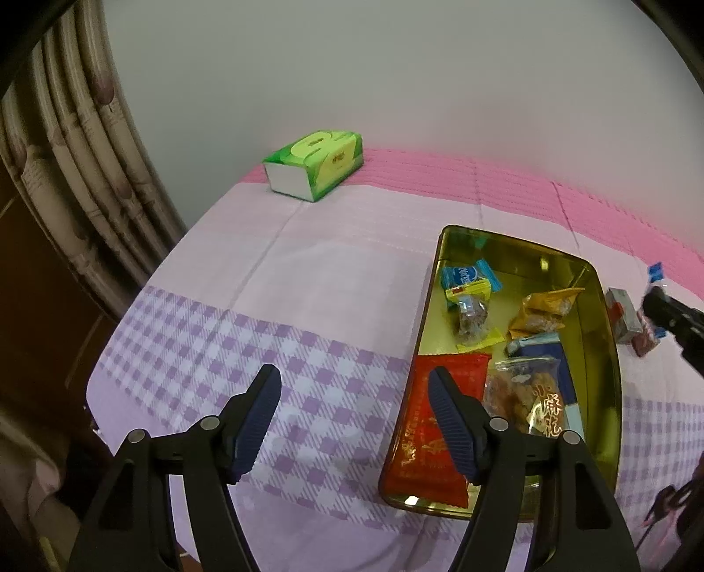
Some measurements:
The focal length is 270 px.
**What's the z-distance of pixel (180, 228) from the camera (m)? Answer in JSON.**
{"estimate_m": 0.854}

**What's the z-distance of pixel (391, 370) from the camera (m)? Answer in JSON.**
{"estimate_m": 0.211}

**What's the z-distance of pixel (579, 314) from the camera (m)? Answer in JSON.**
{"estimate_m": 0.213}

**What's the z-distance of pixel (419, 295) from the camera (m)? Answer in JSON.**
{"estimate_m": 0.253}

